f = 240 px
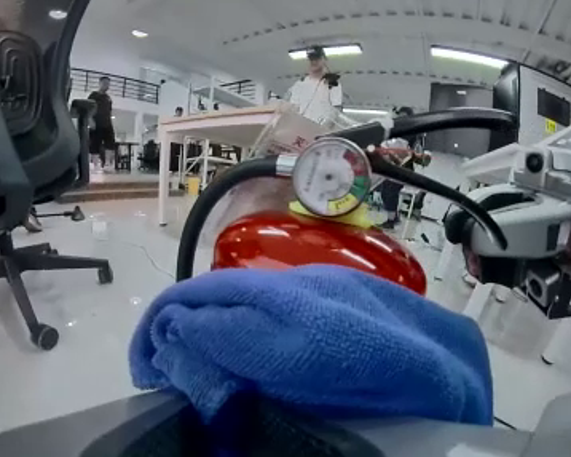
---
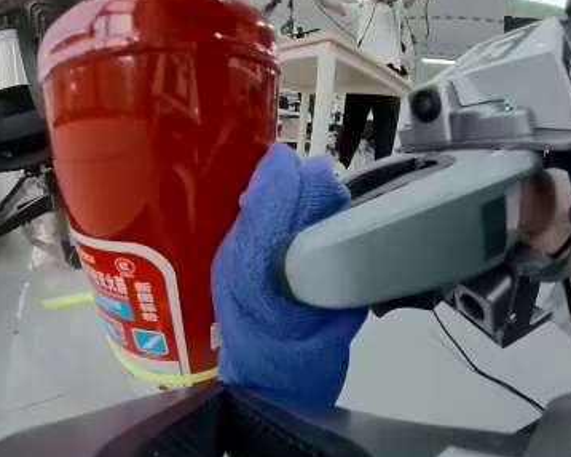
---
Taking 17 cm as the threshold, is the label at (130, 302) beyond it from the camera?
no
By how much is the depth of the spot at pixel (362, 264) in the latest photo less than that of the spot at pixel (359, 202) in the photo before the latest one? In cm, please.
3.7 cm
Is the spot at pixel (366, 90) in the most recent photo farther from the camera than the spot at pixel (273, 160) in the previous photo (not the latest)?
yes
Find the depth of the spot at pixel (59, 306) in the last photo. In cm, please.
36.3 cm
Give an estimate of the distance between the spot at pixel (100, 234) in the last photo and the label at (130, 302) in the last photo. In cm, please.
3.9 cm
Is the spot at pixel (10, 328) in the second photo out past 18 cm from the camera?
yes
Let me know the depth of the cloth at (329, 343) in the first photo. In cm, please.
7.8 cm
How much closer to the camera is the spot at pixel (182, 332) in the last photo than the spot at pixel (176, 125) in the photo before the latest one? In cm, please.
131.4 cm
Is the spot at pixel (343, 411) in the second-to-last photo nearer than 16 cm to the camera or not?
yes
